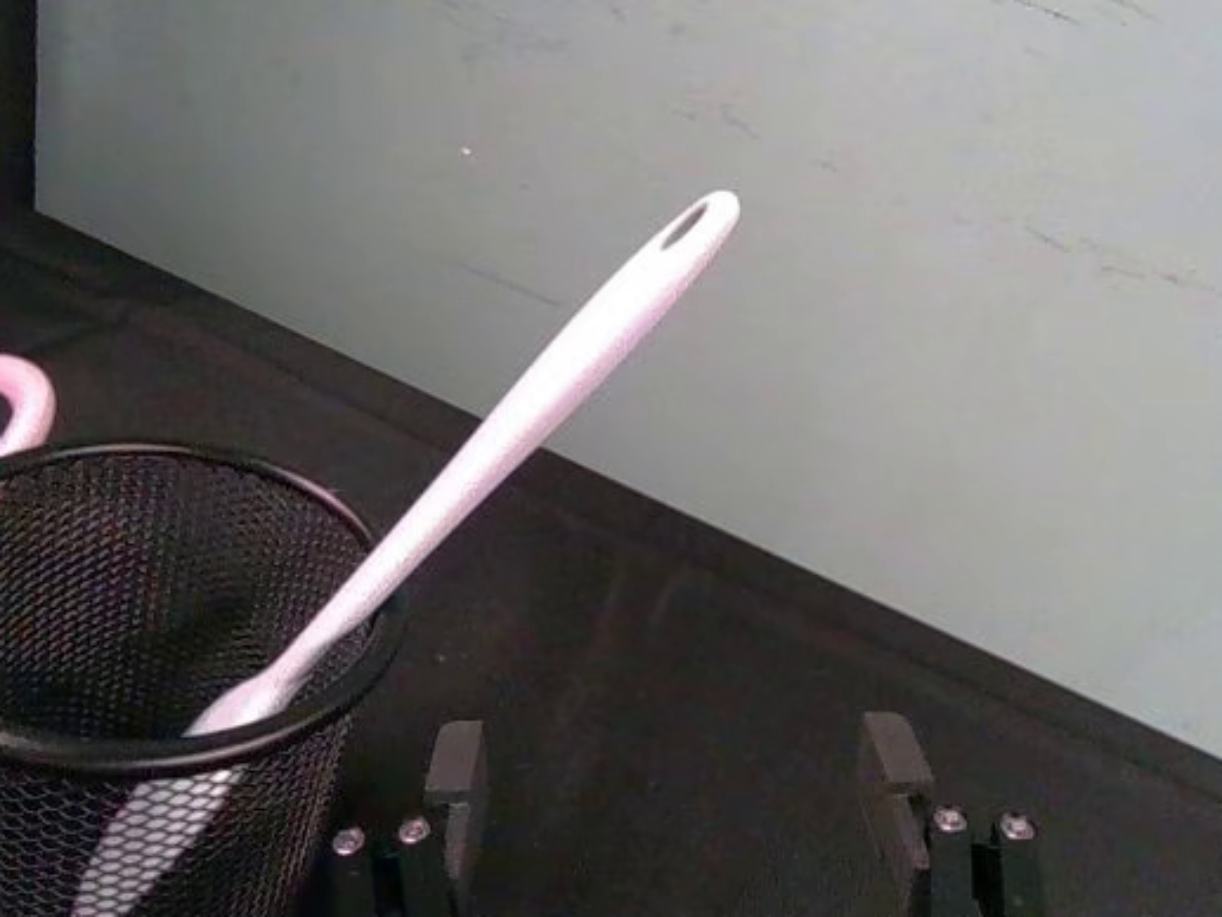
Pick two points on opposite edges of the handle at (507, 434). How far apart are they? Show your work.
Physical span ≈ 12.4 cm
Opposite edges: (275, 681), (734, 194)
Span in pixels = √((734 - 275)² + (681 - 194)²) = 669 px
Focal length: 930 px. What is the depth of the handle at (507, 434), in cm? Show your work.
Distance = focal length × physical span / span in pixels = 930 × 12.4 / 669 = 17.2 cm
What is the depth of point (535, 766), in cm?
29.3
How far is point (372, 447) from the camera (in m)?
0.407
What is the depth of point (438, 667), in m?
0.315
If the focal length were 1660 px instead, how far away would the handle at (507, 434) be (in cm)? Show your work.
Distance = focal length × physical span / span in pixels = 1660 × 12.4 / 669 = 30.8 cm
